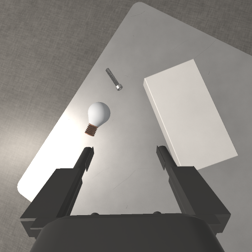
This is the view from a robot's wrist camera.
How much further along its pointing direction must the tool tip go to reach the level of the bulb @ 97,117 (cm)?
0.5 centimetres in the pointing direction.
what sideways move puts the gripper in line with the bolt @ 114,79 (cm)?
Looks like 1.5 centimetres left.
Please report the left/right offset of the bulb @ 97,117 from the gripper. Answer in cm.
Roughly 3.4 centimetres left.
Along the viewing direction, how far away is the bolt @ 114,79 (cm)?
Looks like 17.3 centimetres.
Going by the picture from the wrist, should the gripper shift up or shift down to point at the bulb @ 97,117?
Nudge it up.
